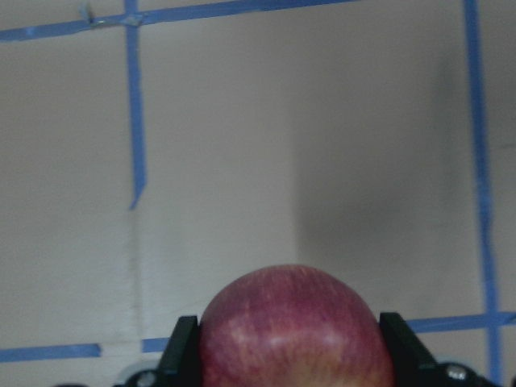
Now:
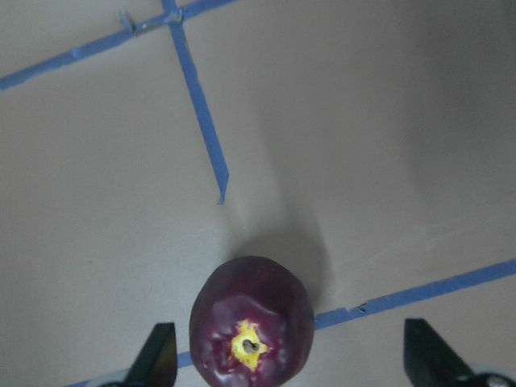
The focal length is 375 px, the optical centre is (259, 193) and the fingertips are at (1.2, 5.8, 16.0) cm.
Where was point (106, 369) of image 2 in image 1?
out of view
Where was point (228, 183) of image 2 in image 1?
[143, 190]
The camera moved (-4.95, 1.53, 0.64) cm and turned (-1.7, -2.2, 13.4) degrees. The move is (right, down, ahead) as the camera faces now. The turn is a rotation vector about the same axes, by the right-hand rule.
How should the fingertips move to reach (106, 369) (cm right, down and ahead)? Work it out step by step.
Match in image 1: out of view, so can't triangulate
Depth by eye ≈ 28.0 cm
Right of the camera = (x - centre x) × depth / focal length = (106 - 259) × 28.0 / 375 = -11.4 cm
Down from the camera = (y - centre y) × depth / focal length = (369 - 193) × 28.0 / 375 = 13.1 cm
Offset = (right, down, depth) - fingertips = (-11.4, 13.1, 28.0) - (1.2, 5.8, 16.0) = (-12.6, 7.3, 12.0) cm
Between the fingers? no
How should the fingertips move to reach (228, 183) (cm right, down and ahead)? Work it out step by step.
Match in image 1: (143, 190)
Lens distortion: small
Without the rotation = (143, 190) rotated by (1.7, 2.2, -13.4) degrees = (160, 204)
Parallax in x = 160 - 228 = -68 px
Pixels from centre = 160 - 259 = -99 px
Depth = (focal length × move right - pixels from centre × move ahead) / parallax = (375 × (-4.95) - (-99) × 0.64) / (-68) = (-1856.25 - (-63.36)) / (-68) = -1792.89 / (-68) = 26.4 cm
Right of the camera = (x - centre x) × depth / focal length = (228 - 259) × 26.4 / 375 = -2.2 cm
Down from the camera = (y - centre y) × depth / focal length = (183 - 193) × 26.4 / 375 = -0.7 cm
Offset = (right, down, depth) - fingertips = (-2.2, -0.7, 26.4) - (1.2, 5.8, 16.0) = (-3.4, -6.5, 10.4) cm
Between the fingers? no
